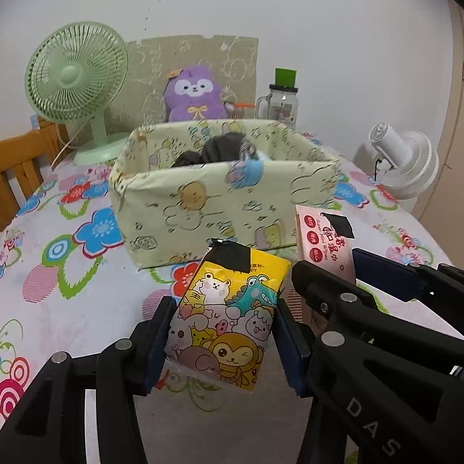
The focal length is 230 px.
If they were matching objects, which would take up fewer pixels in this wrist-camera shot, the purple plush toy or the yellow cartoon tissue pack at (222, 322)?
The purple plush toy.
Were the green desk fan swapped with the purple plush toy, would the green desk fan move toward the left side of the frame?
No.
In which direction, right or left, would the green desk fan travel across the frame if it were brought toward the middle?
Right.
Suppose we store range-from-camera for the yellow cartoon tissue pack and the purple plush toy. Which gets the maximum of the two ranges, the yellow cartoon tissue pack or the purple plush toy?
The purple plush toy.
